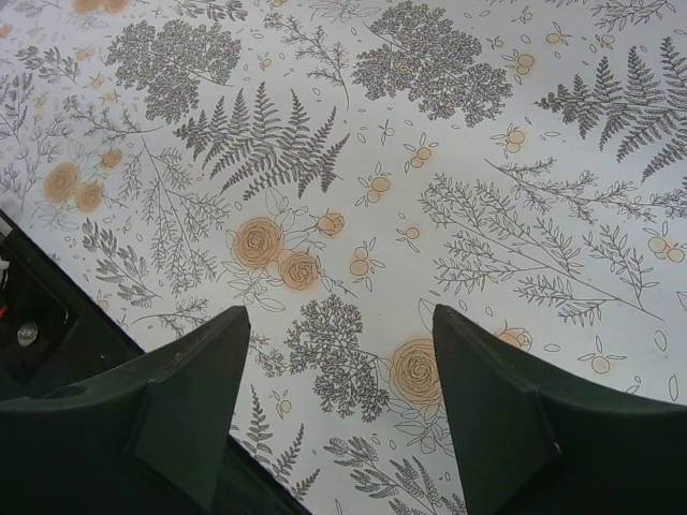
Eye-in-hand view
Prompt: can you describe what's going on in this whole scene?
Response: the camera looks down past two dark gripper fingers at a pale surface covered in a botanical print of ferns, sprigs and yellow-orange roses. nothing is being held between the fingers, and the patterned area in view looks clear of objects. something dark runs along the lower left edge.

Prompt: What is the depth value of the floral tablecloth at (321, 129)?
Response: about 32.1 cm

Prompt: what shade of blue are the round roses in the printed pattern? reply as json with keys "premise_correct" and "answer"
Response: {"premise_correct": false, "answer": "the roses aren't blue, they're a yellowish orange"}

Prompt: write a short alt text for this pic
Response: a robot gripper's two dark fingers over a pale surface printed with roses, ferns and leafy sprigs.

Prompt: Pixel (522, 324) or pixel (207, 203): which one is nearer the camera?
Response: pixel (522, 324)

Prompt: Tell me whether pixel (79, 300) is closer to the camera than pixel (502, 151). Return a boolean.
Response: false

Prompt: Which has the lower depth value, pixel (238, 62) or pixel (594, 182)?
Response: pixel (594, 182)

